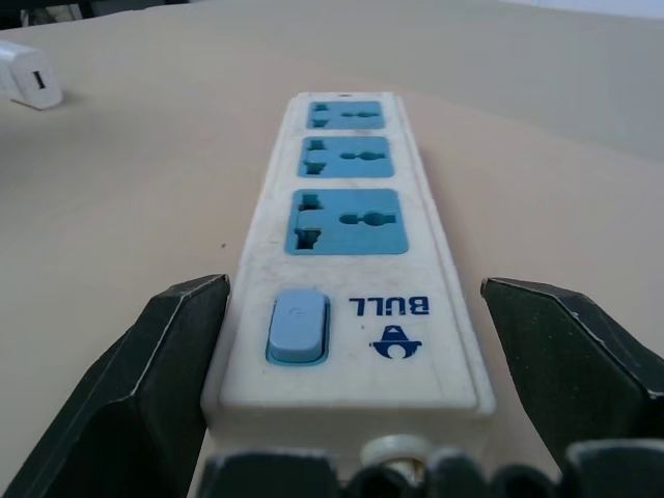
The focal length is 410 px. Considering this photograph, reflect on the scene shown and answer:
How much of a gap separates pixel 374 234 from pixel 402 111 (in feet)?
0.309

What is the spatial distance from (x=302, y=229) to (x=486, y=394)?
6.3 centimetres

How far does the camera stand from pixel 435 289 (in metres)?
0.094

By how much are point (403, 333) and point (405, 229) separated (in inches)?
1.48

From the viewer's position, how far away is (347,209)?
12.3cm

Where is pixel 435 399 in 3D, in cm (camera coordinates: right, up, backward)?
(1.9, -2.7, -7.3)

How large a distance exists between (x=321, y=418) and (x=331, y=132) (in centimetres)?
12.0

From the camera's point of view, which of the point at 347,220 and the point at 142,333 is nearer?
the point at 142,333

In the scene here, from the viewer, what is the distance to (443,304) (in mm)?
90

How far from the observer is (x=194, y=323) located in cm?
7.6

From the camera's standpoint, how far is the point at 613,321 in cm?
6.8

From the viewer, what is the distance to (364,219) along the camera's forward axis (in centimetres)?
12.1

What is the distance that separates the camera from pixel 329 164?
0.144 meters

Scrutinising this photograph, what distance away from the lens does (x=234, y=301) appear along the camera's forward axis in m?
0.093

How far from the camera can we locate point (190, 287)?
0.082 metres

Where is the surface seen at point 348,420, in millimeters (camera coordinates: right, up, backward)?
(4, -32, -75)

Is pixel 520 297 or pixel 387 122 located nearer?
pixel 520 297

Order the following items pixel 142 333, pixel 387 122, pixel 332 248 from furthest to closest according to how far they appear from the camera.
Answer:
pixel 387 122
pixel 332 248
pixel 142 333

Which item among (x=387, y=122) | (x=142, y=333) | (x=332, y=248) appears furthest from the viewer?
(x=387, y=122)

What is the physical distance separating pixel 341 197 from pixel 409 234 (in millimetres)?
27

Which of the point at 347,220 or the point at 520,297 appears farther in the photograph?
the point at 347,220

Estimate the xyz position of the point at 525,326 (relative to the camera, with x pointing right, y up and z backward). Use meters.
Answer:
(0.040, -0.016, -0.082)

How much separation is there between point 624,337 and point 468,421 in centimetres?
2.9
